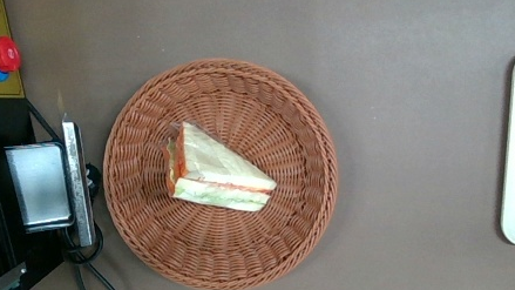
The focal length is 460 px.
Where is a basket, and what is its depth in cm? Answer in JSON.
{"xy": [276, 115], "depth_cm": 58.7}
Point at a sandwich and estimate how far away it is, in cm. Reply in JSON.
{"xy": [217, 174], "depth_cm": 51.0}
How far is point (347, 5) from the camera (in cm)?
57.7
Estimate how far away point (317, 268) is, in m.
0.641
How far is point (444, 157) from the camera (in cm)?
60.9
